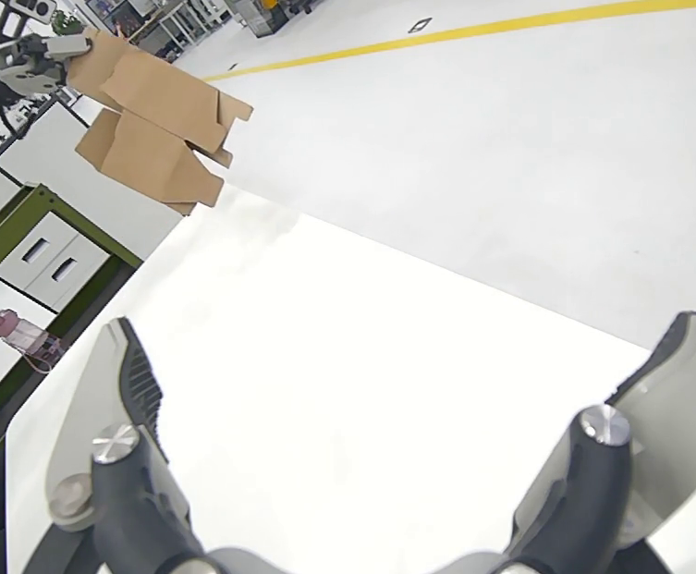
Which has the larger depth value, the carton at [159, 119] or the spot at [42, 159]?
=> The spot at [42, 159].
How far is the spot at [120, 469] from where the picture was taken (cm)?
=> 7.8 cm.
depth from camera for the spot at [17, 397]
Use cm.
=> 114.8 cm.
Which sits in front relative to the camera, the spot at [136, 361] or the spot at [662, 191]?
=> The spot at [136, 361].
At what distance from the camera does the spot at [546, 5] appear (cm)?
=> 180.8 cm.
Say how far the spot at [17, 397] is from the carton at [159, 119]. Use cm.
=> 100.5 cm.
Please determine how far apart the spot at [136, 361] and the spot at [546, 5] are. Use cm.
=> 230.2 cm.
